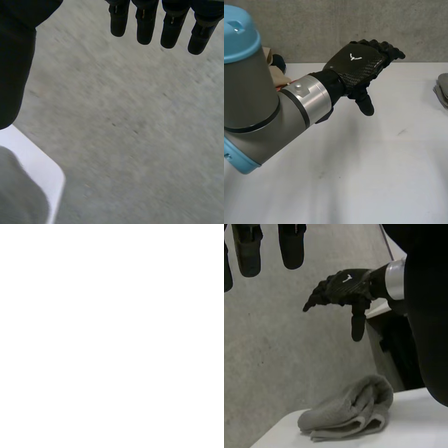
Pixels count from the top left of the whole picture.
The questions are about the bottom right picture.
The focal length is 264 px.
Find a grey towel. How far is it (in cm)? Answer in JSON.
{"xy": [349, 410], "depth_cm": 56.8}
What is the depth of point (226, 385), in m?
0.805
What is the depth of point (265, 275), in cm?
106.0
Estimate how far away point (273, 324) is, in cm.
103.0
